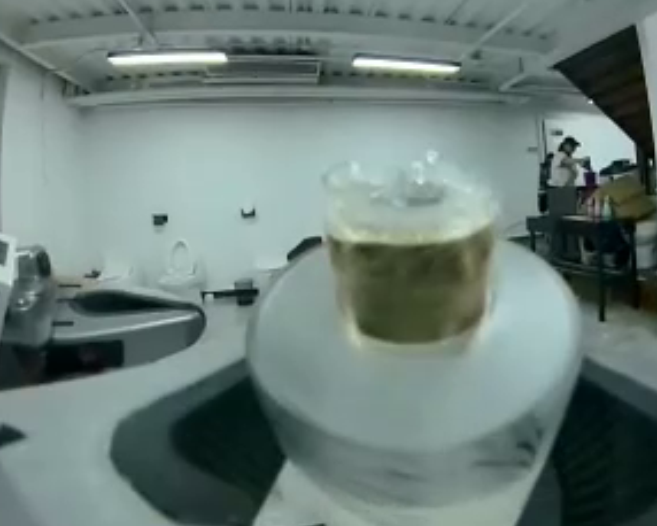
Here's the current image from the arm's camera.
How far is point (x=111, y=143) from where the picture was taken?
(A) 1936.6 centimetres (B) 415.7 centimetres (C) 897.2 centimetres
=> (B)
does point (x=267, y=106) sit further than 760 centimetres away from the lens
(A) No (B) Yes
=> (A)
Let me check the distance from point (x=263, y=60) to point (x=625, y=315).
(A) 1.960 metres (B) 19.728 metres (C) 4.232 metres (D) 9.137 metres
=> (C)
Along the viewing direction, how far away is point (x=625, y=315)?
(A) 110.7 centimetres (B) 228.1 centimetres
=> (B)
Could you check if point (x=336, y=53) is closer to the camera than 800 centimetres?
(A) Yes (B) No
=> (A)
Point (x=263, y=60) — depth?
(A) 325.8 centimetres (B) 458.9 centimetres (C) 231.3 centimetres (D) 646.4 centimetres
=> (A)
